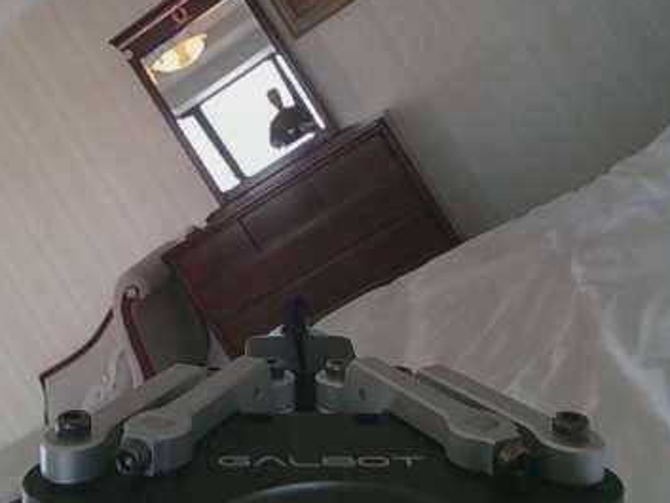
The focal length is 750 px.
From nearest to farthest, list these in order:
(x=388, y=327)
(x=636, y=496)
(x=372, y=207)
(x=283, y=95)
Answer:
1. (x=636, y=496)
2. (x=388, y=327)
3. (x=372, y=207)
4. (x=283, y=95)

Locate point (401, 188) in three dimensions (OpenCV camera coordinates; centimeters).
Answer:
(27.1, -26.3, 312.2)

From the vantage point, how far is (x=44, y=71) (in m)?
3.63

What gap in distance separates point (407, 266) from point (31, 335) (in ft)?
7.08

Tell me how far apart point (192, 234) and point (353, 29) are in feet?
4.01

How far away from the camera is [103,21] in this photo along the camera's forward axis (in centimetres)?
354.2

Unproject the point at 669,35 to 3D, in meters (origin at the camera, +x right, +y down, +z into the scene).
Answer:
(1.460, -0.954, 3.329)

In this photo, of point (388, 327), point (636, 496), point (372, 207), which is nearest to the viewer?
point (636, 496)

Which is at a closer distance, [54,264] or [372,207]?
[372,207]

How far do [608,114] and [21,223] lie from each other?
9.731 feet

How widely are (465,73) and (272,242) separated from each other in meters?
1.20

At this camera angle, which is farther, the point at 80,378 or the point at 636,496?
the point at 80,378

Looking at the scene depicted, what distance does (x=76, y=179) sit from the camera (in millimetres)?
3755

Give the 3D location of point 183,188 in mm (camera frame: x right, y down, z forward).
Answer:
(-770, -317, 3715)

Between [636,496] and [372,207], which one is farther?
[372,207]

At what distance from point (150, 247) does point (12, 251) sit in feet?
2.60

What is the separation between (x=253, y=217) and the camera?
3.22 m

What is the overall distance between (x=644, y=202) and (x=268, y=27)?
8.121ft

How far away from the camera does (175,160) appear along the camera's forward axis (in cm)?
368.2

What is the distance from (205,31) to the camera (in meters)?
3.48

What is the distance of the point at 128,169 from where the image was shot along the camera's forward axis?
3.72 metres

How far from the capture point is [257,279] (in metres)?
3.28

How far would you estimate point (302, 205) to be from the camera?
3.18 meters
